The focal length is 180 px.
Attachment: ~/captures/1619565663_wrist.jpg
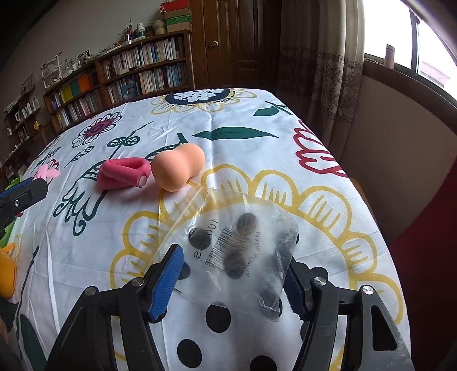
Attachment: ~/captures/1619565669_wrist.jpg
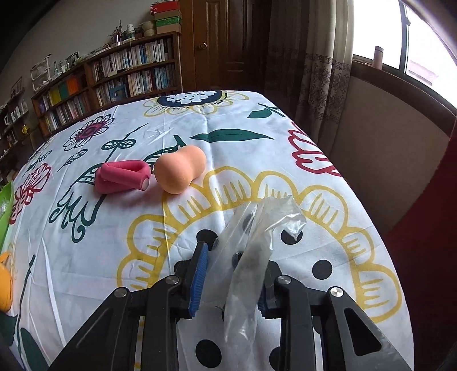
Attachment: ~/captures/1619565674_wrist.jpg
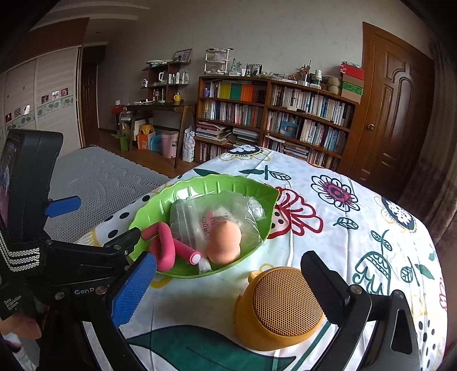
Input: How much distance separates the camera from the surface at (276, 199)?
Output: 11.3 in
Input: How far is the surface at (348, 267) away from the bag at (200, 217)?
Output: 9.7 in
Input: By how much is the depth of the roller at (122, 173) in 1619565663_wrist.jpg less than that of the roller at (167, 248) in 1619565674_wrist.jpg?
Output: 1.0 in
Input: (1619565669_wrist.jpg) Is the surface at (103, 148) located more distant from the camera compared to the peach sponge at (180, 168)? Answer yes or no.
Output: yes
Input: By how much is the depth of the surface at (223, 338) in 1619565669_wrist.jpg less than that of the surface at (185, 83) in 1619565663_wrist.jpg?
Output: 44.5 in
